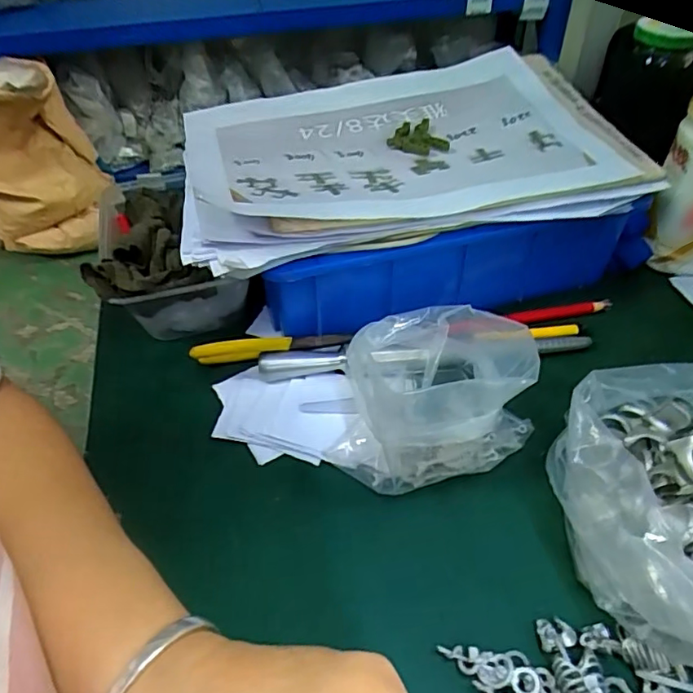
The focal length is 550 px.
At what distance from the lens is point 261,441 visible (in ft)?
1.147

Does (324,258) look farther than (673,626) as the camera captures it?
Yes

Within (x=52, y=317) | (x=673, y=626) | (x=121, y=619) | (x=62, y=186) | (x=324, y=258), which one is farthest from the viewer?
(x=62, y=186)

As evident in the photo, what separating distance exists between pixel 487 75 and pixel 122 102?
236.3 centimetres

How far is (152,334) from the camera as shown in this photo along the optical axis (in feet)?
1.370

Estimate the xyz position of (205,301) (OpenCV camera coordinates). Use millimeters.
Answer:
(-104, -33, 402)

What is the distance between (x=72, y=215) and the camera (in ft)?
6.033

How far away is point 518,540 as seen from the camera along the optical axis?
1.018ft

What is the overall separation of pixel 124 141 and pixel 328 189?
6.892 feet

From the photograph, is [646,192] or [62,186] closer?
[646,192]

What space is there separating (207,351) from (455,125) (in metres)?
0.258

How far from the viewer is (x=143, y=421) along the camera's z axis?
356mm

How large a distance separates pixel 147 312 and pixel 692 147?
411 millimetres

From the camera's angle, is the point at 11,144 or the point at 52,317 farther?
the point at 11,144

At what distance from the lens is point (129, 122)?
2265mm

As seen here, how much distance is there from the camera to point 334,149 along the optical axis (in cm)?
40.9

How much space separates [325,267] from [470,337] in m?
0.101

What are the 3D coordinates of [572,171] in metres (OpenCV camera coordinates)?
(0.155, -0.120, 0.373)

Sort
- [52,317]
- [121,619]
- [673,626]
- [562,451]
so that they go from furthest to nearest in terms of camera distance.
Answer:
[52,317] → [562,451] → [673,626] → [121,619]

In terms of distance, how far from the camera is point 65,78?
6.784 feet

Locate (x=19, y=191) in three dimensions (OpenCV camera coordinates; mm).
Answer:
(-1042, -496, 1739)

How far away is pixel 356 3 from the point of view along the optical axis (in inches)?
81.82

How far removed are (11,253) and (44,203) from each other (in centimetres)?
29.2
